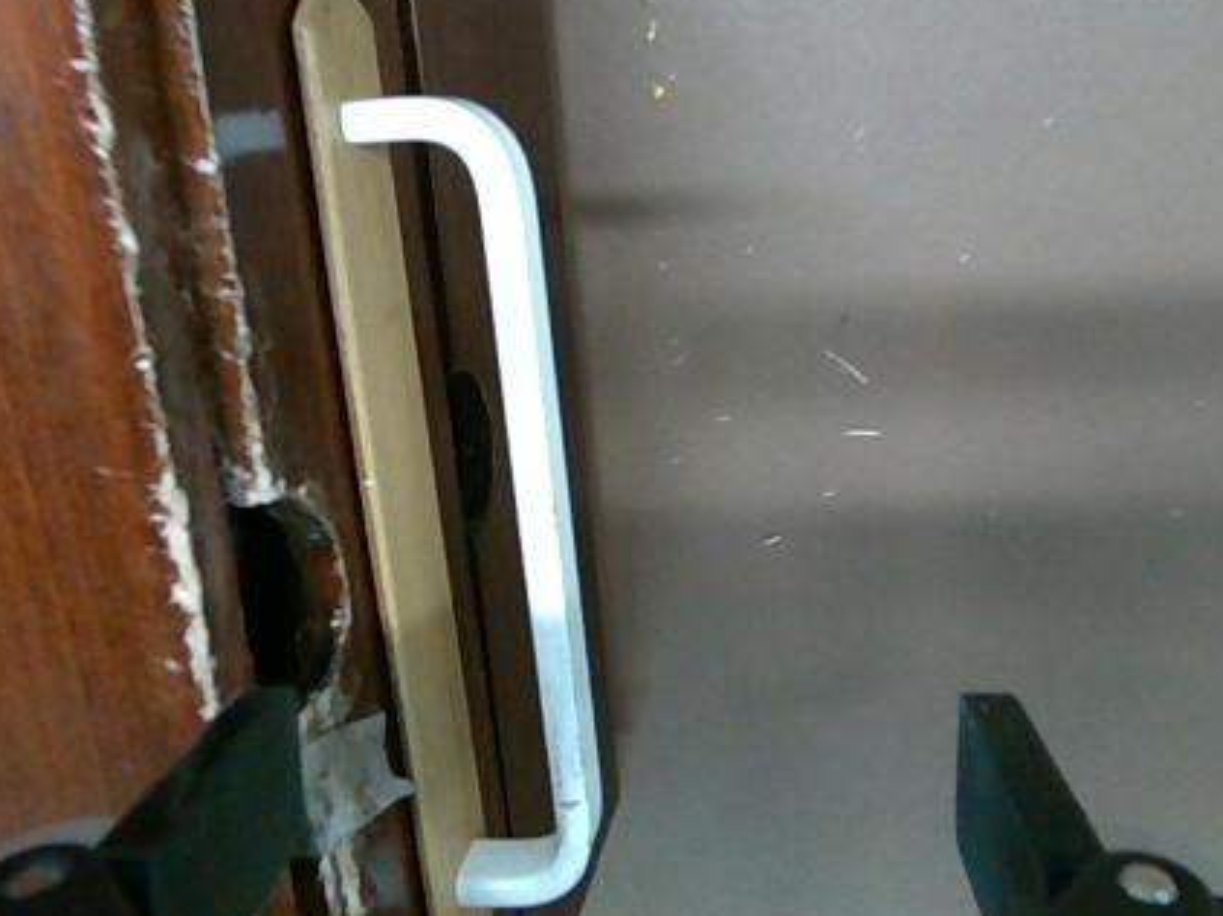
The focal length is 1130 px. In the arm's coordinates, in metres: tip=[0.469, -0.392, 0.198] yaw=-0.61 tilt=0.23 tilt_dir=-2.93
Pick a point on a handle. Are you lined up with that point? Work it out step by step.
Handle: pixel (528, 482)
Where the gripper would land: (754, 350)
Error right in the picture ≈ -0.025 m
Error up in the picture ≈ 0.022 m, ignoring height (the point only appears below the landing spot because of the viewpoint)
Picture right, in the arm's axes = (cos(yaw), sin(yaw)) = (cos(-0.61), sin(-0.61)) = (0.820, -0.573)
Picture up, in the arm's axes = (-sin(yaw), cos(yaw)) = (0.573, 0.820)
Move = error right · picture right + error up · picture up = -0.025 · (0.820, -0.573) + 0.022 · (0.573, 0.820) = (-0.008, 0.032) m
Goal = tip + move = (0.469, -0.392) + (-0.008, 0.032) = (0.461, -0.360) m
Length of the move = √((-0.008)² + 0.032²) = 0.033 m
Lined up (within 0.02 m)? 0.033 ≥ 0.02, so no
